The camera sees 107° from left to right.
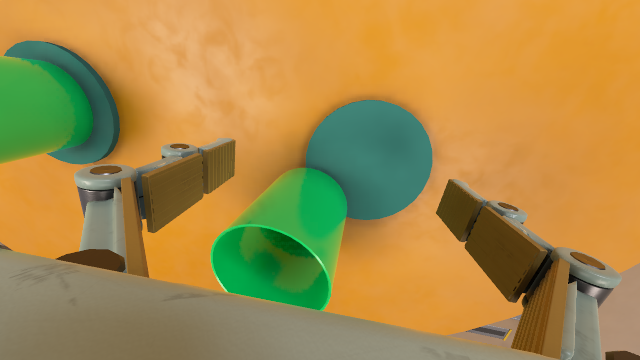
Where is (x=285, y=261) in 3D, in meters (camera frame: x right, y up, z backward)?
(-0.038, -0.089, -0.259)

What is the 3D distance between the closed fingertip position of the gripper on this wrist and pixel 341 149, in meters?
0.063

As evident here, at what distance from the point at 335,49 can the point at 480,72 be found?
13.9 centimetres

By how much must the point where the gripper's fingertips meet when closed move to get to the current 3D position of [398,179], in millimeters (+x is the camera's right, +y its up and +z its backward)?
(71, -2, -60)

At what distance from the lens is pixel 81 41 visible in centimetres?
25.1

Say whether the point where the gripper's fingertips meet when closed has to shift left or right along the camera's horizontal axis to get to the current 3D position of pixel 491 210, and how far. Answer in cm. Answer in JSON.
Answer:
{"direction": "right", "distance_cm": 8.7}

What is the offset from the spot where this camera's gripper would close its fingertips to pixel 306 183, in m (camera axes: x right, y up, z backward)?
(-0.028, -0.006, -0.028)

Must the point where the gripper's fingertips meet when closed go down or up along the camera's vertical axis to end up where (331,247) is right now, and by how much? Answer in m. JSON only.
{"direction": "down", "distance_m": 0.056}

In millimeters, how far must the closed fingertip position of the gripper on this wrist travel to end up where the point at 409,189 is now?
106

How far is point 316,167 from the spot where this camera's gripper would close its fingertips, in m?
0.069

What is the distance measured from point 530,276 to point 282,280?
195 mm

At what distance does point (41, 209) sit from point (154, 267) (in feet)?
0.578

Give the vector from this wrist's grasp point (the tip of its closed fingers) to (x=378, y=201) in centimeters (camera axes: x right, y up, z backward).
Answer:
(5.2, -2.7, -7.2)

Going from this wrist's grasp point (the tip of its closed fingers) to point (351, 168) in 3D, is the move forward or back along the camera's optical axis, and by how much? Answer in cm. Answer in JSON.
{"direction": "forward", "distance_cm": 6.1}

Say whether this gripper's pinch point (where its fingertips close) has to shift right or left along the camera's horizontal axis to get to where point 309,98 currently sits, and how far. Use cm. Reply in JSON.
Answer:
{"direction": "left", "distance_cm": 2.6}

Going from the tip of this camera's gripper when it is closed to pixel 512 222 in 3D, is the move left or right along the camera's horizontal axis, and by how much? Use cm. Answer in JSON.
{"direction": "right", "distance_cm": 9.0}

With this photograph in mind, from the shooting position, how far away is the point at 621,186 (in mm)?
247

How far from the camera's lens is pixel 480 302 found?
1.047ft

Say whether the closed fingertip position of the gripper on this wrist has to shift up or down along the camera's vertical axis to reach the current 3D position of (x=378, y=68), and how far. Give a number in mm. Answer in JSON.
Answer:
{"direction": "up", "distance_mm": 106}

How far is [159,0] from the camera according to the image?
230 millimetres
